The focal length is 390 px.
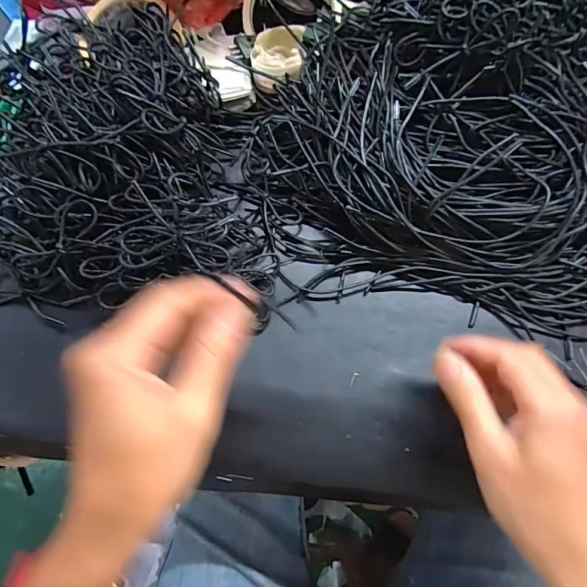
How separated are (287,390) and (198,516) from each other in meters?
0.184

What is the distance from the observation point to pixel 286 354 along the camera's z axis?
281 mm

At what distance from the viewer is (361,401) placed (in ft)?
0.861

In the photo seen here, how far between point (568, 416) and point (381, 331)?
12.7cm

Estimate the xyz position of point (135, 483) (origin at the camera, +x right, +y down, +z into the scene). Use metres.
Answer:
(-0.063, 0.076, 0.155)

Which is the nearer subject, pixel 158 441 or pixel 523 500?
pixel 158 441

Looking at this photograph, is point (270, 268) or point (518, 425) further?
point (270, 268)

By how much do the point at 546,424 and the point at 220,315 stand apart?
16.9 cm

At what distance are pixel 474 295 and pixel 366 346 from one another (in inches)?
3.72

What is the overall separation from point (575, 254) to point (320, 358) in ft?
0.699

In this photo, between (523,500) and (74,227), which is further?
(74,227)

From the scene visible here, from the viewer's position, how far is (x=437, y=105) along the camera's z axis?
30.6 cm

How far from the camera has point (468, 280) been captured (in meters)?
0.296

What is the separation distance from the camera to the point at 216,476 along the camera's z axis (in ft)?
0.868

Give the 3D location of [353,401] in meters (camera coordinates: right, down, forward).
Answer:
(0.041, 0.074, 0.263)

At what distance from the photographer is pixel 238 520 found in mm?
361

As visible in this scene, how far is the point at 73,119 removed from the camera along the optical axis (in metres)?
0.268

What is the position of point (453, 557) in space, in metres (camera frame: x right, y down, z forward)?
(0.150, 0.248, 0.363)

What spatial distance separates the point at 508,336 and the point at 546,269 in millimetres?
59

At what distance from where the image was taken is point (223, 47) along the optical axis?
14.21 inches

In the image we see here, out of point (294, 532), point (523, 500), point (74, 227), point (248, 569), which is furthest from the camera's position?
point (294, 532)

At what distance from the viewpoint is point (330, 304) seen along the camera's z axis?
11.79 inches

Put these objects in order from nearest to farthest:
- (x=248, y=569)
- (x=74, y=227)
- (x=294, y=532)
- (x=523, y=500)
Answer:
(x=523, y=500), (x=74, y=227), (x=248, y=569), (x=294, y=532)
